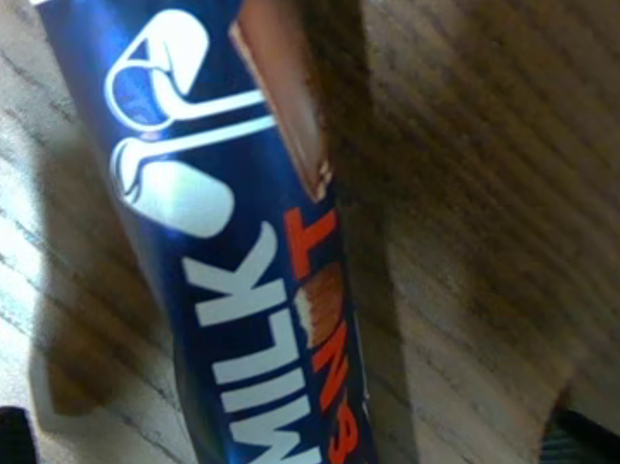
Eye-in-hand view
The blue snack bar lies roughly 7cm from the fingertips.
